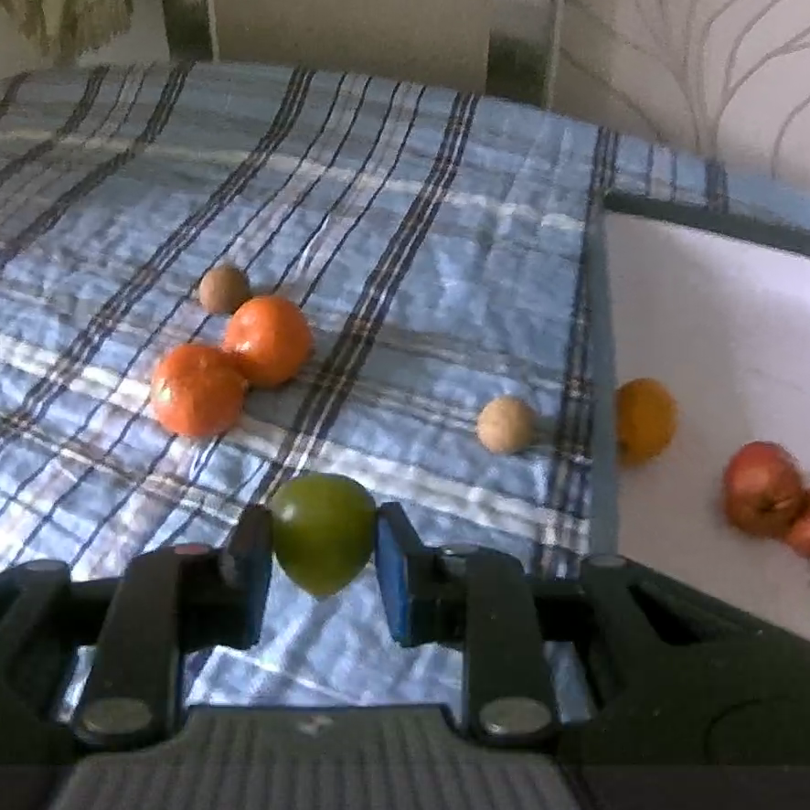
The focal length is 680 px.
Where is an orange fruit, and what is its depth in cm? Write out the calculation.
Position in the image: (269, 339)
Opposite edges: (242, 304), (295, 373)
Apparent size = sqrt((295 - 242)**2 + (373 - 304)**2) = 87 px
Real size ~ 3.7 cm
Depth = focal length * real size / apparent size = 680 * 3.7 / 87 = 28.9 cm
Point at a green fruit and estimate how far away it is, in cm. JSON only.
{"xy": [319, 512], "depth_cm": 13.8}
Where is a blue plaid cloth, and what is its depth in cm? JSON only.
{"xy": [421, 223], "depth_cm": 39.7}
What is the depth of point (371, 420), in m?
0.284
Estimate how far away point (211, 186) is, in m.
0.440
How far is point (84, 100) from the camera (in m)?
0.548
